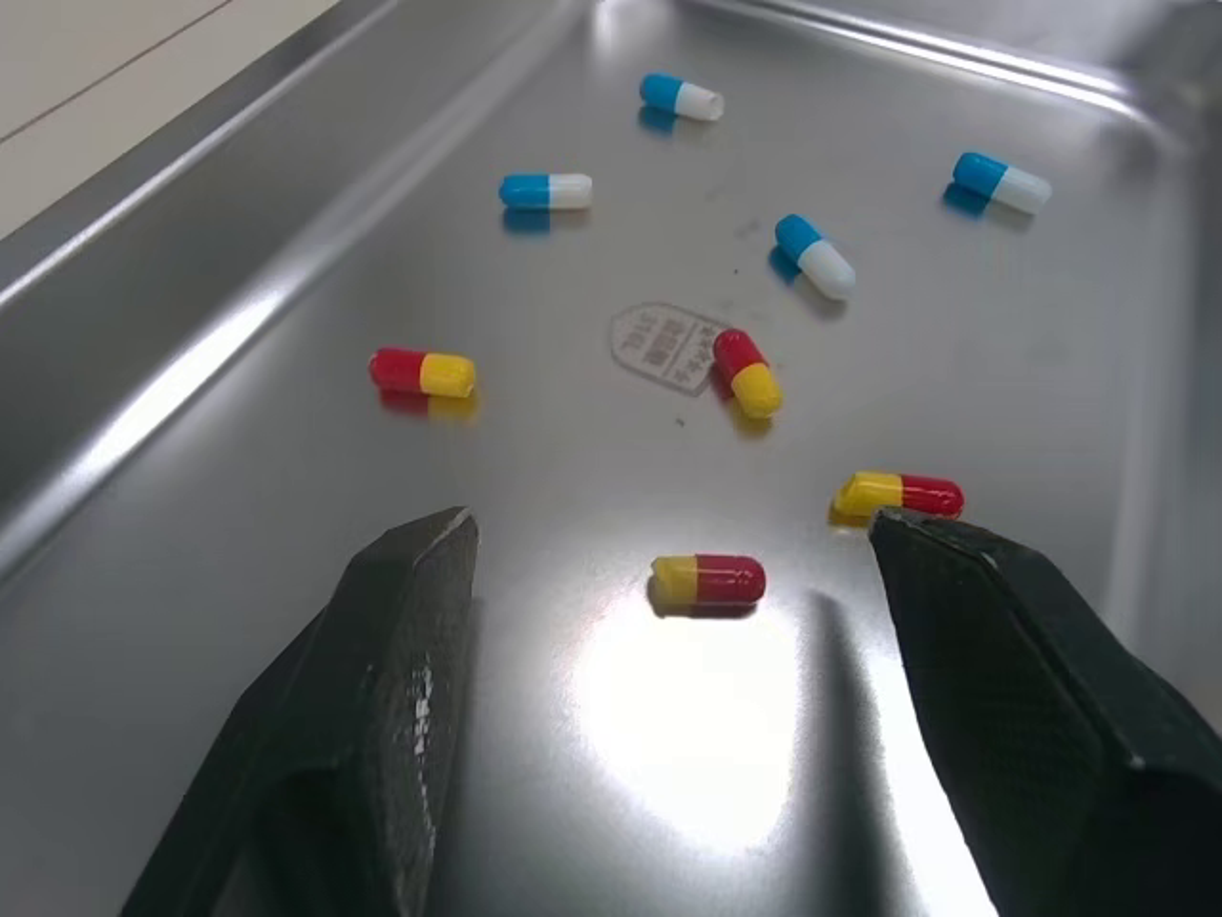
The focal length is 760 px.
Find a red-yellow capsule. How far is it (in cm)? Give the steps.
Location: (867, 491)
Opposite edges: (837, 495), (963, 495)
Apparent span = 963 − 837 = 126 px
Physical span ≈ 2.0 cm
Depth = focal length × physical span ÷ apparent span = 760 × 2.0 ÷ 126 = 12.1 cm
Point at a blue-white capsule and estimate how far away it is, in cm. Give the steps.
Location: (524, 191)
Opposite edges: (499, 191), (590, 191)
Apparent span = 590 − 499 = 91 px
Physical span ≈ 2.0 cm
Depth = focal length × physical span ÷ apparent span = 760 × 2.0 ÷ 91 = 16.7 cm
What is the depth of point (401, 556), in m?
0.086
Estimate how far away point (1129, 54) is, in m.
0.187
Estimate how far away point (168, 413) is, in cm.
13.2
